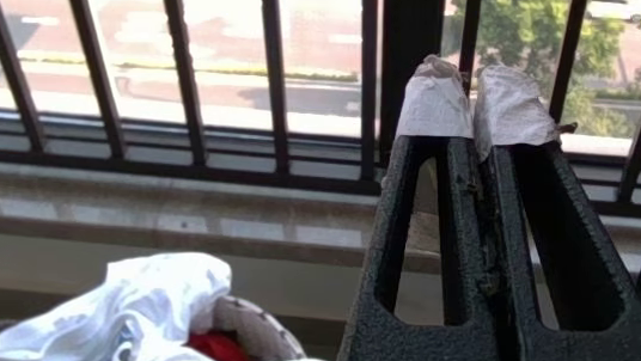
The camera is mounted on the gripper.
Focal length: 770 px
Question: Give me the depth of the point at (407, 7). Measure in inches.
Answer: roughly 38.3 inches

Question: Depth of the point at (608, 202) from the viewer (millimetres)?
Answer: roughly 1122 millimetres

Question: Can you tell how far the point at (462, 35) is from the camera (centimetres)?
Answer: roughly 101.3 centimetres

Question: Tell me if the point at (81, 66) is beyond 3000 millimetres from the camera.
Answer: no

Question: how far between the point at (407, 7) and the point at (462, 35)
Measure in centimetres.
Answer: roughly 9.2 centimetres

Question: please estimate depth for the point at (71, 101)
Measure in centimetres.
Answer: roughly 125.4 centimetres

